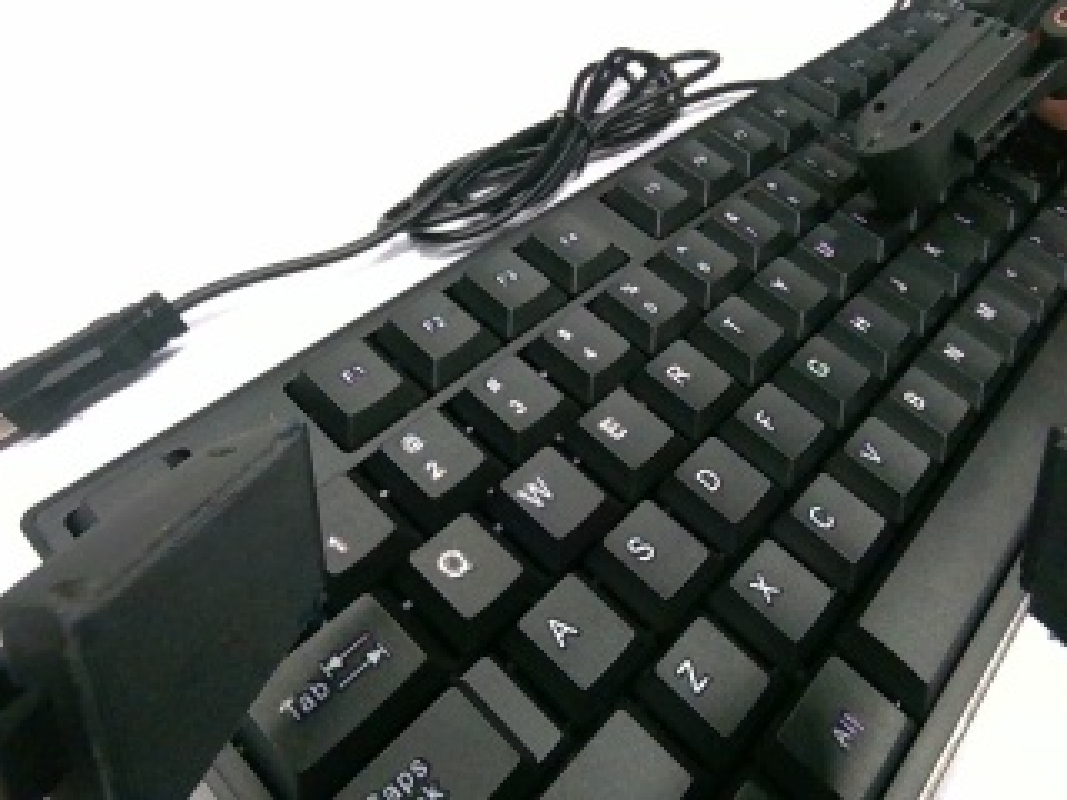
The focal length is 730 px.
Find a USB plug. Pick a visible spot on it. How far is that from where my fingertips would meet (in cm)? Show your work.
Where the fingertips would meet: at (668, 447), depth: about 11.4 cm
USB plug: at (65, 378), depth: about 13.7 cm
Forward = object depth - fingertip depth = 13.7 - 11.4 = 2.3 cm
Right of the fingertips: about -11.3 cm
Down from the fingertips: about -1.2 cm
Straight-line distance = sqrt(forward^2 + right^2 + down^2) = sqrt(2.3^2 + (-11.3)^2 + (-1.2)^2) = 11.6 cm
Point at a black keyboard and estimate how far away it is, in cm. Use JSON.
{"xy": [681, 425], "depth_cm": 13.9}
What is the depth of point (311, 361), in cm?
13.5
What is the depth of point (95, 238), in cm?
17.2
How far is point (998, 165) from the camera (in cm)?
20.9
